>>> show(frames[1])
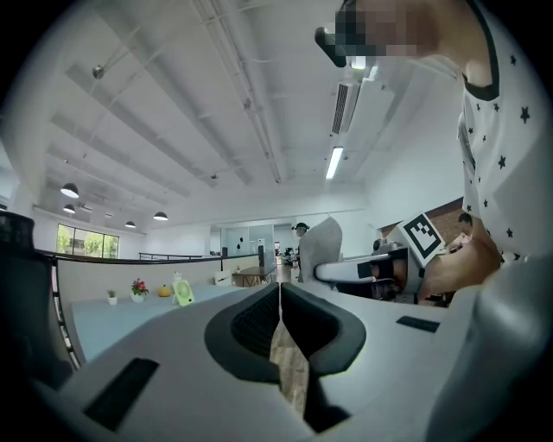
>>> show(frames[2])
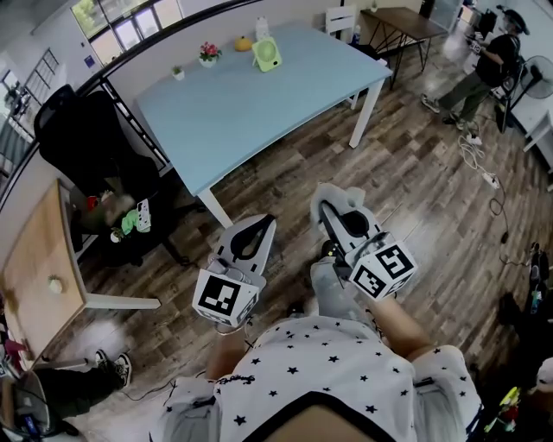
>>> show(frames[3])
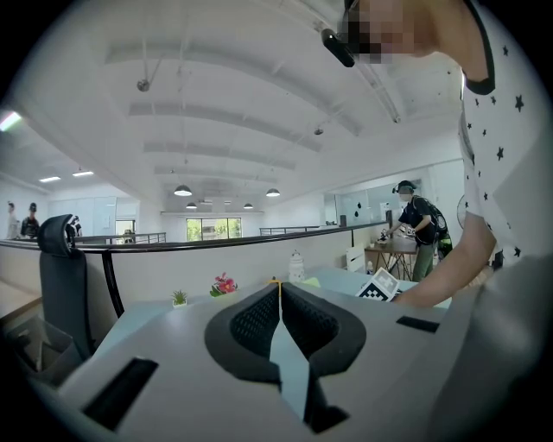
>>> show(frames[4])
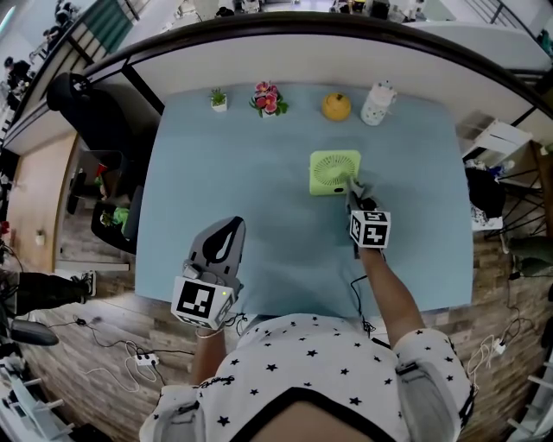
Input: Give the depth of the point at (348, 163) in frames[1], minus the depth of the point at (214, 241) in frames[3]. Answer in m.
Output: 2.58
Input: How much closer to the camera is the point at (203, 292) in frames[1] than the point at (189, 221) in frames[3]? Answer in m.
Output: 4.34
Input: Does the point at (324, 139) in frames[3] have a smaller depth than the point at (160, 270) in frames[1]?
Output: No
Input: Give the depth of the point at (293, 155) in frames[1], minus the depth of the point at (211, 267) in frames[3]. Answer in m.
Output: 2.70
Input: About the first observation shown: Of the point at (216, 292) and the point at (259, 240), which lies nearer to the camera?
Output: point at (216, 292)
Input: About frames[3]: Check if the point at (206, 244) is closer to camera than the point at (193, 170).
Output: Yes
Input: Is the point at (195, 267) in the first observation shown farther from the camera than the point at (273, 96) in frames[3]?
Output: No
